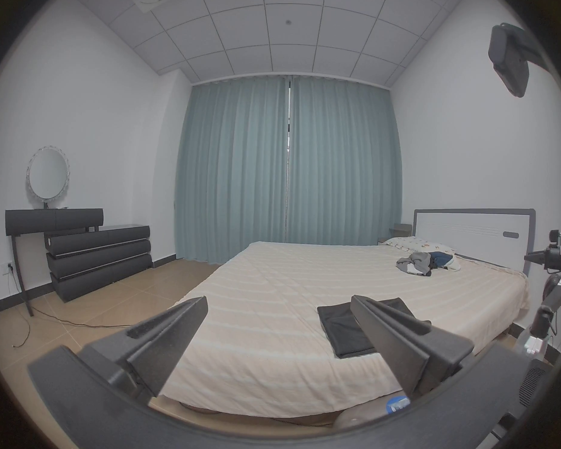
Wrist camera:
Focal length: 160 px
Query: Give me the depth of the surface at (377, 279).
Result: 73.1 centimeters
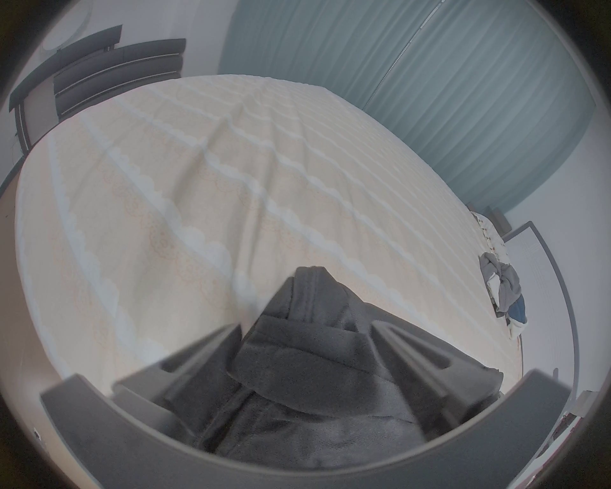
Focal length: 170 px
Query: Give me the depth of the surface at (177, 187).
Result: 11.9 centimeters
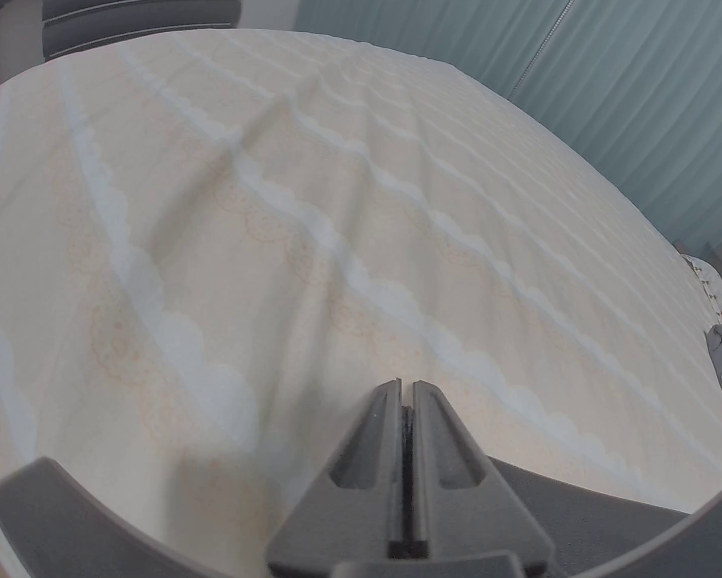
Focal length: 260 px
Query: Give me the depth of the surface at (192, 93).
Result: 16.4 centimeters
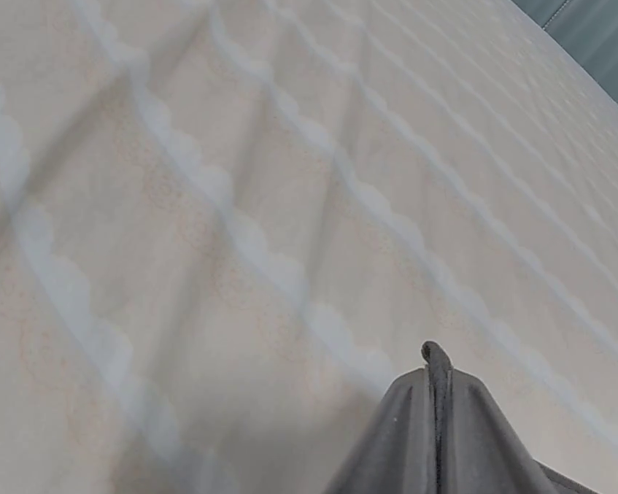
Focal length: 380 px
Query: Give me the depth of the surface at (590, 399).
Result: 19.7 centimeters
